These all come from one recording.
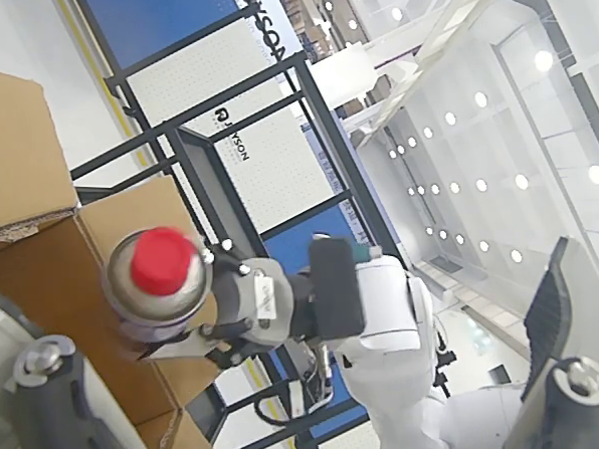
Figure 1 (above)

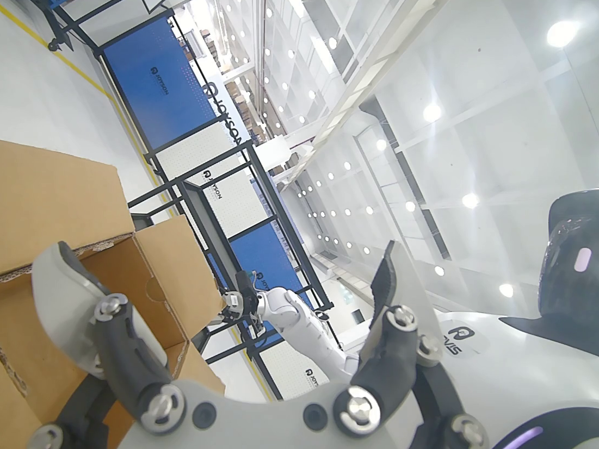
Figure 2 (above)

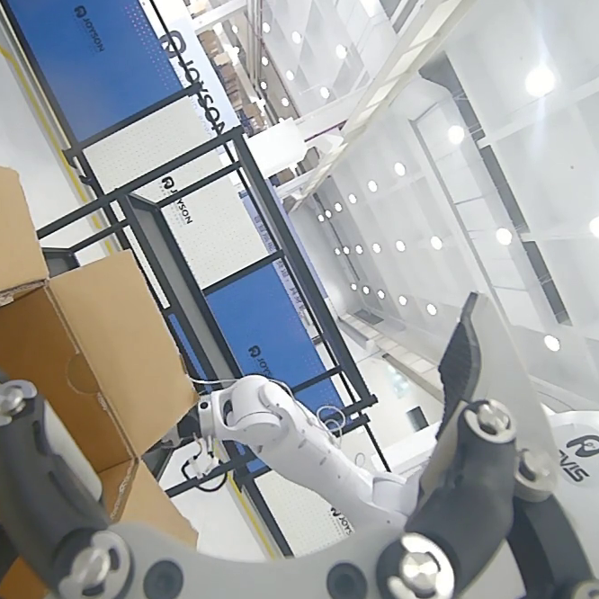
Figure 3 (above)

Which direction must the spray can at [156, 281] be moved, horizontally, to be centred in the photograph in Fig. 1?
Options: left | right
right
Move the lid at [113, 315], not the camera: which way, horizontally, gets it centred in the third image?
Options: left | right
right
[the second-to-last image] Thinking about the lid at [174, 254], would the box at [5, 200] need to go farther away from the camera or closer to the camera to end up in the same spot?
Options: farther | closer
farther
